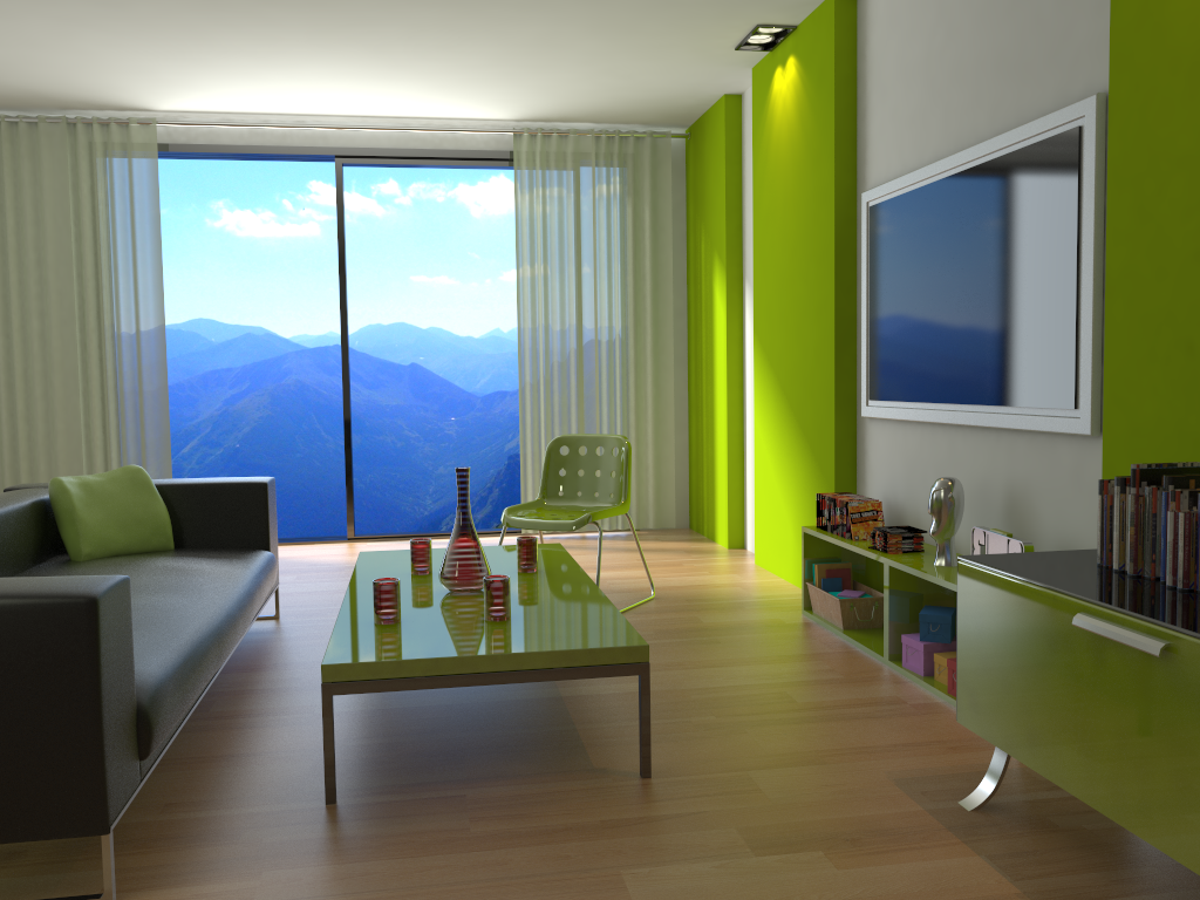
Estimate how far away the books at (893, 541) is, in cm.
379.8
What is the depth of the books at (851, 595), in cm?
417.6
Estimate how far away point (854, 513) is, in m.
4.12
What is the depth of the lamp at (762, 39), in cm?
497.0
